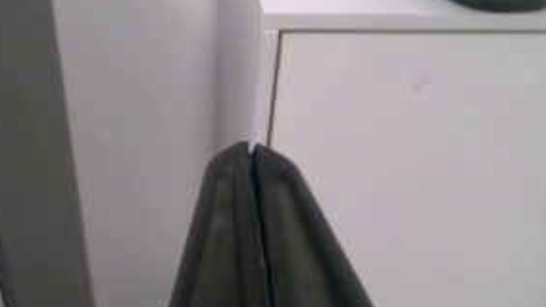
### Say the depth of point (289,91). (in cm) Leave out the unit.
33.3

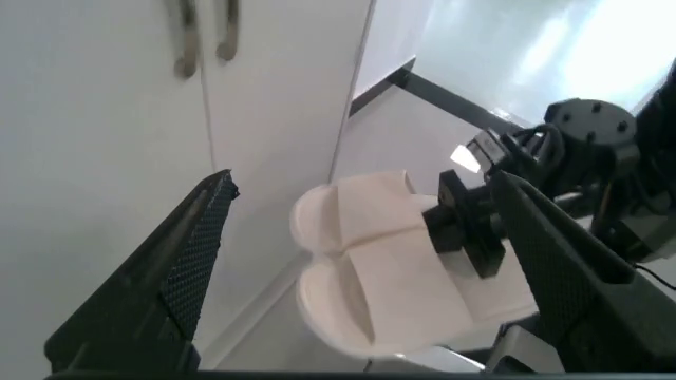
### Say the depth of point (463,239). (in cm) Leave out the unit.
33.7

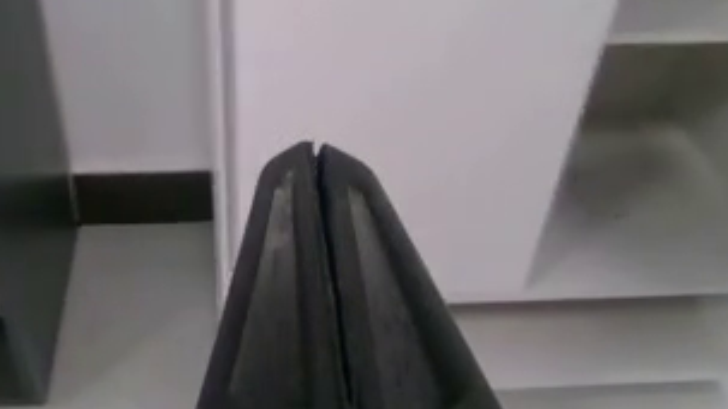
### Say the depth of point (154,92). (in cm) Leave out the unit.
74.2

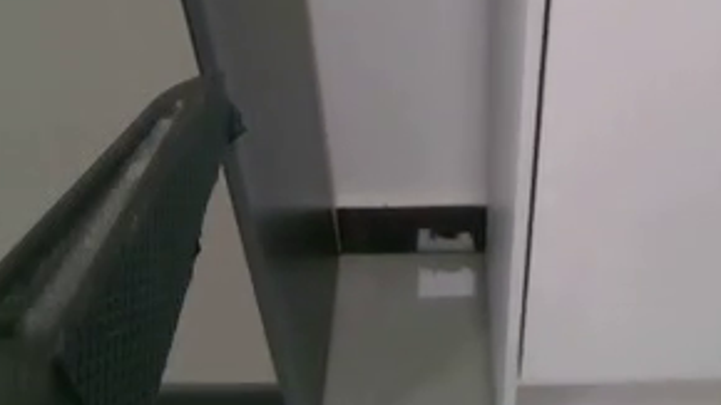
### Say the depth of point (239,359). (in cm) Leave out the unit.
60.9

